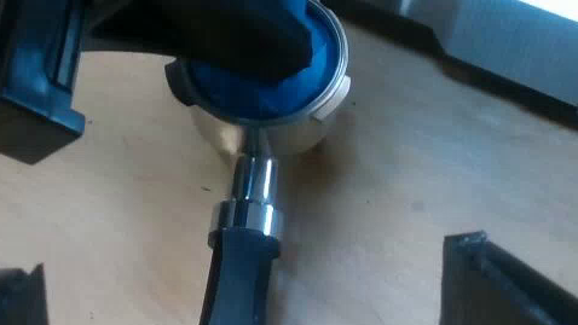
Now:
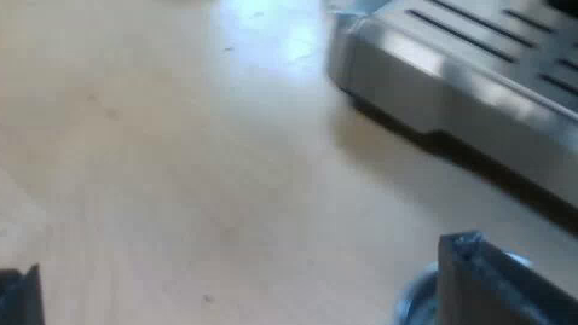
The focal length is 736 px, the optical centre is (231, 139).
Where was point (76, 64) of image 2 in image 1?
out of view
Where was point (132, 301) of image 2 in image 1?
out of view
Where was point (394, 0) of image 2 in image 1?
out of view
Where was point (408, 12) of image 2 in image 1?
out of view
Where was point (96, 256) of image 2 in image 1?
out of view
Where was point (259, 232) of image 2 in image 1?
out of view
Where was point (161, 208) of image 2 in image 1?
out of view
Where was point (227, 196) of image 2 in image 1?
out of view
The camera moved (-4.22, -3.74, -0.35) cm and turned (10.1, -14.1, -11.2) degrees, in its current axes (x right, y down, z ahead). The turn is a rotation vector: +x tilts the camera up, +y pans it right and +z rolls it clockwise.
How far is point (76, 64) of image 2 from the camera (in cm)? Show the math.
Same point in image 1: out of view, so can't triangulate
Depth ≈ 50.3 cm
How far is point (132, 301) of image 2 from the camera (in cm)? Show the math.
Same point in image 1: out of view, so can't triangulate
Depth ≈ 35.8 cm
